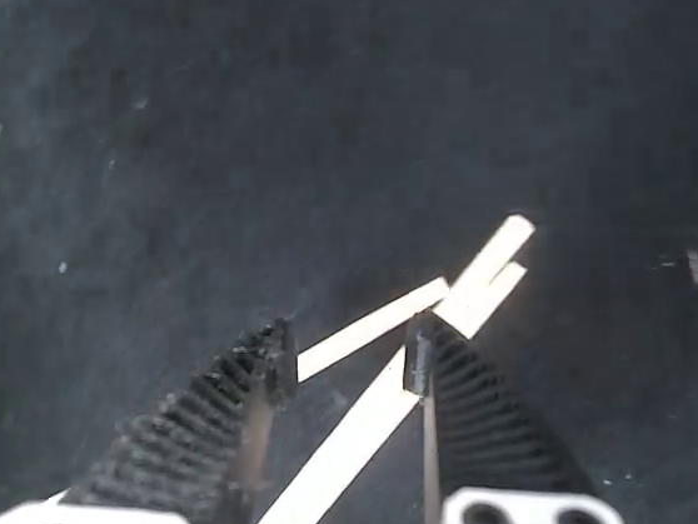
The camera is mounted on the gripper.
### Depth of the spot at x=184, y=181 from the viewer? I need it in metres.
Approx. 0.124 m

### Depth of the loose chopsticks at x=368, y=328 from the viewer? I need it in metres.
Approx. 0.131 m

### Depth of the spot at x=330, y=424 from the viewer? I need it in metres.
Approx. 0.137 m

